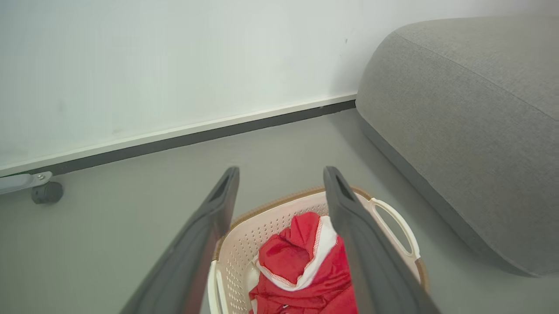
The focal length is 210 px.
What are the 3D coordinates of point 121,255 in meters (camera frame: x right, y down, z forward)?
(-0.346, 0.195, 0.444)

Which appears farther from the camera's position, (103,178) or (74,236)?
(103,178)

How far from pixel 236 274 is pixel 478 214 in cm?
45.5

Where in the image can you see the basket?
(395, 217)

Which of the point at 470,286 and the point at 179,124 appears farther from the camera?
the point at 179,124

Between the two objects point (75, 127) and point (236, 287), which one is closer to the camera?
point (236, 287)

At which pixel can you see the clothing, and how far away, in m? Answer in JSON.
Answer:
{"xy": [301, 261], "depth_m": 0.381}

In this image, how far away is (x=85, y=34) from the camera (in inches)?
15.69

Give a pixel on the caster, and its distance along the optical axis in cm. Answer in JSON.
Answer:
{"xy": [46, 192], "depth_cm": 48.0}

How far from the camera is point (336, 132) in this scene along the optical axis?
72.0cm

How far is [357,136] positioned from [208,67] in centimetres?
49.5

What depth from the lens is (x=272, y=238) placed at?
428mm

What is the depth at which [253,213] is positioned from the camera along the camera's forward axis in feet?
1.182

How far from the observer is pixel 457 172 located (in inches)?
15.43

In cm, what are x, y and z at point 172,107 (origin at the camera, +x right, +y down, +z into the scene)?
(-29.2, -16.0, 56.5)

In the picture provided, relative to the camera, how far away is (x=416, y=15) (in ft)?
2.035

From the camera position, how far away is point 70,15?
0.371 metres

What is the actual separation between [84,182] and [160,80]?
1.169 feet

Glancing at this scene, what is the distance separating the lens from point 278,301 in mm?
368

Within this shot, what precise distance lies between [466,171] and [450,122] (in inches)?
3.71
